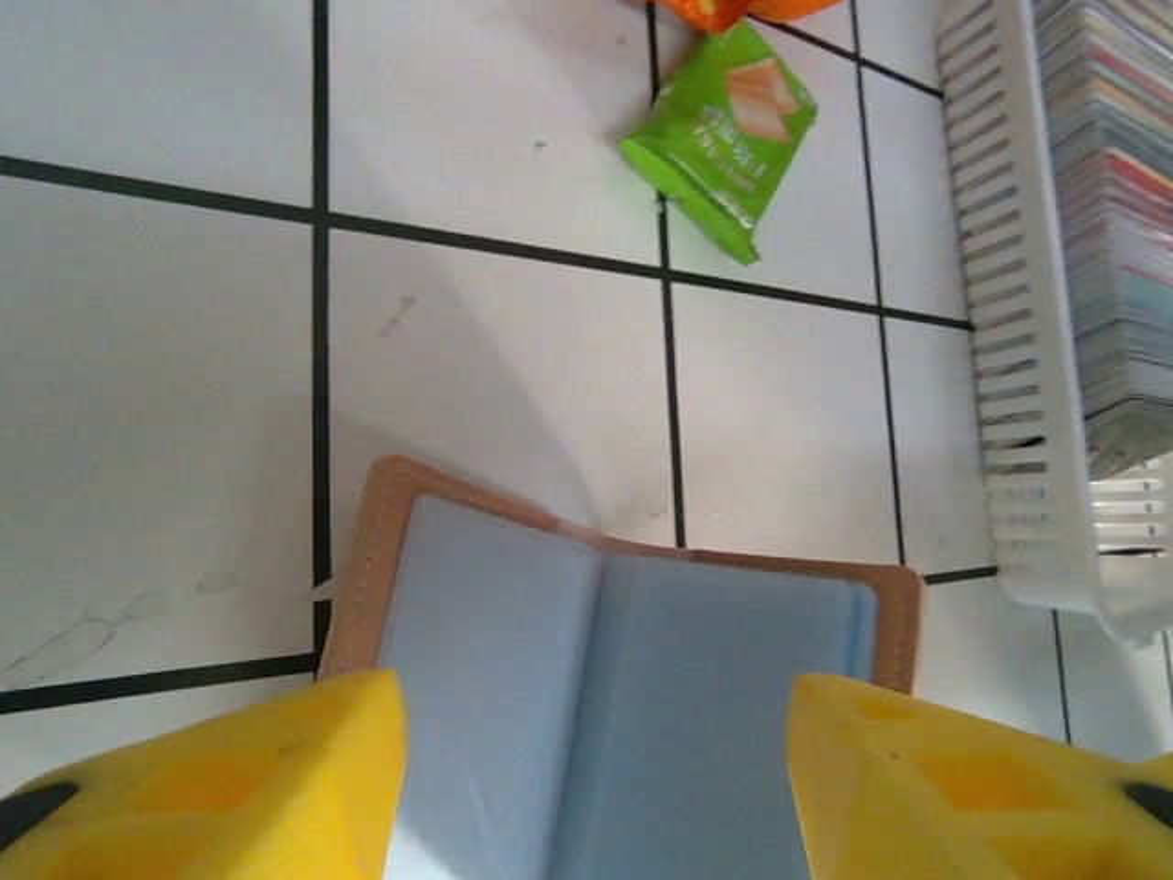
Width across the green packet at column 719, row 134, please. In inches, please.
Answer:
1.8 in
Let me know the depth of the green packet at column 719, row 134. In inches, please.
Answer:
8.4 in
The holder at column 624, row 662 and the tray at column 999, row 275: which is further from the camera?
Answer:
the tray
